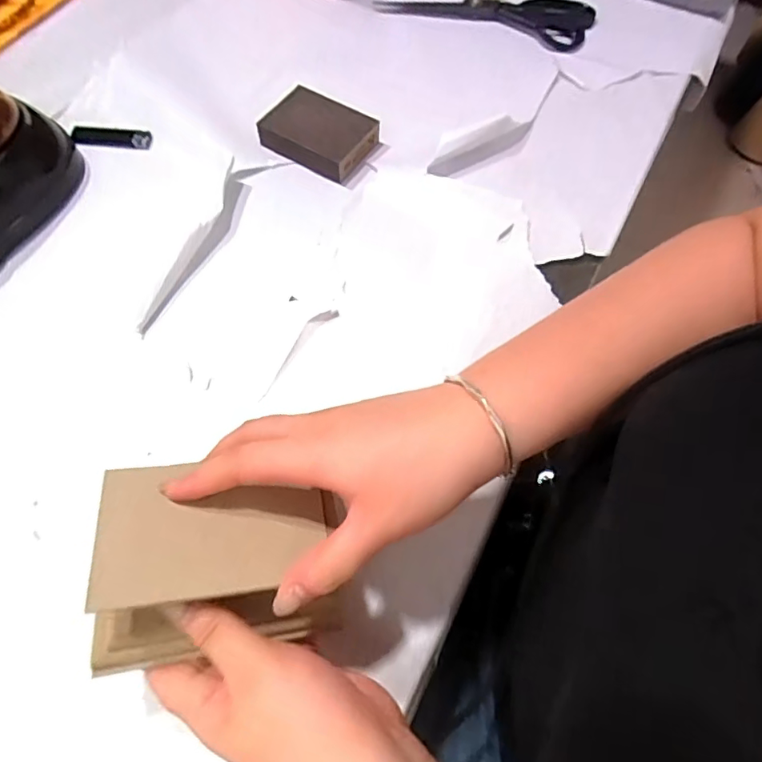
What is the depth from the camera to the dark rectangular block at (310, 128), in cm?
52.5
